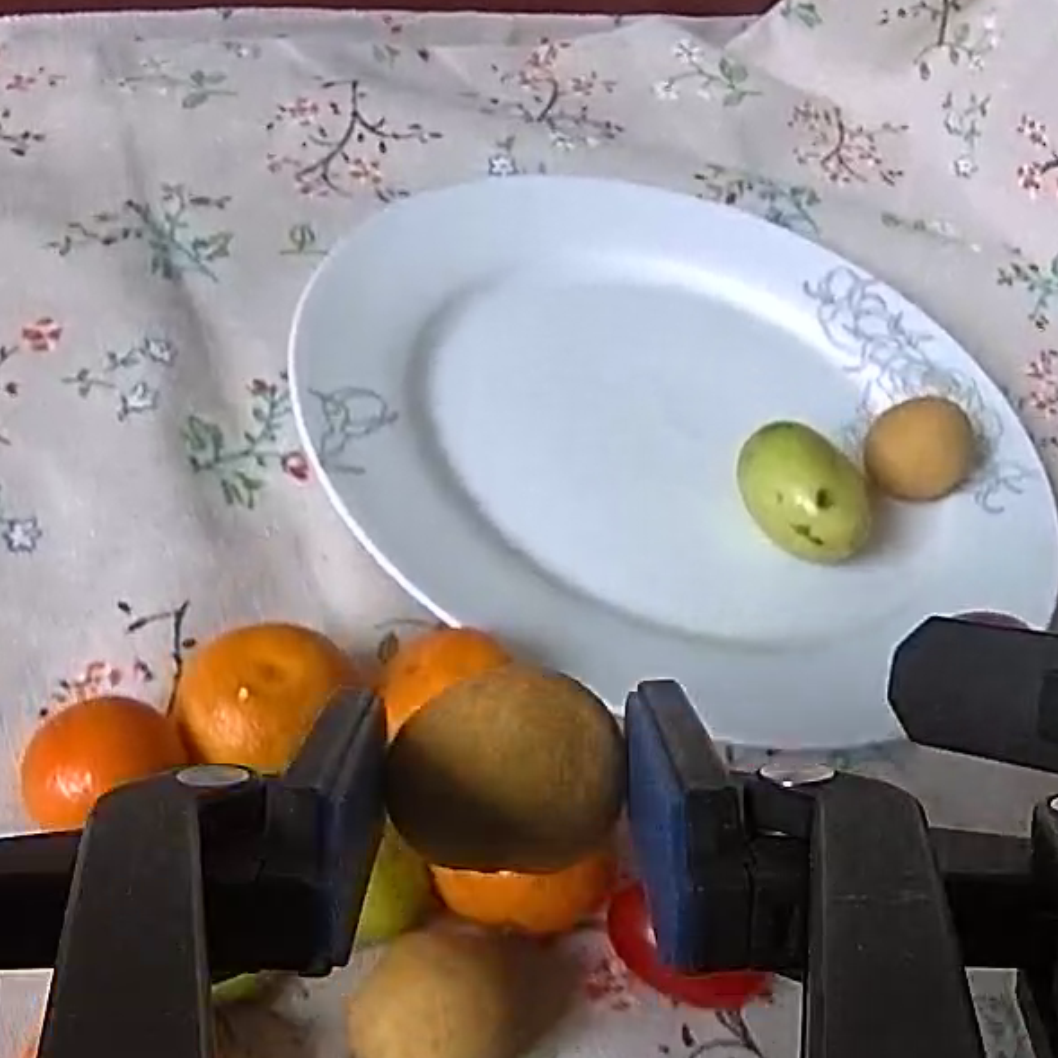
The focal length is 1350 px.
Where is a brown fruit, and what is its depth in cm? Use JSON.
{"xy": [509, 771], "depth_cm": 13.8}
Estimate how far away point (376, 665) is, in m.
0.27
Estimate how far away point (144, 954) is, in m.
0.08
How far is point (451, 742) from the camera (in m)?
0.14
